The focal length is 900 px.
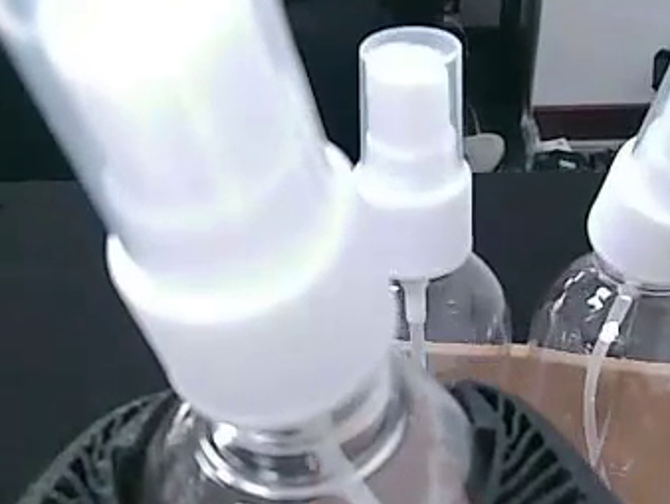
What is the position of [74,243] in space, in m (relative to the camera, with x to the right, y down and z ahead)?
(-0.098, -0.003, 0.343)

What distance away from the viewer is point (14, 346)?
0.302 metres

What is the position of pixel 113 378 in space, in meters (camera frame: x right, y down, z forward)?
(-0.070, 0.040, 0.287)

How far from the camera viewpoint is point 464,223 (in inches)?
7.06

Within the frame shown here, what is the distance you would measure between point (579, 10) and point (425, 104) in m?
1.526

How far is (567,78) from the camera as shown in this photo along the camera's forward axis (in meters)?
1.642

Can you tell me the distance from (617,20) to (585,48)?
6.9 centimetres

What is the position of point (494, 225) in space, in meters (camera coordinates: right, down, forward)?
(0.062, -0.010, 0.351)

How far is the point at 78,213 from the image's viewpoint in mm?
357

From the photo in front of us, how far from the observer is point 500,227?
1.148ft

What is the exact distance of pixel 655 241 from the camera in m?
0.162

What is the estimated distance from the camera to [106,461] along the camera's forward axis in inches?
4.34

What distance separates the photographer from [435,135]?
165 millimetres

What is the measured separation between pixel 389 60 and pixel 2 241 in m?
0.232

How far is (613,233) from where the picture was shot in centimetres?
16.9
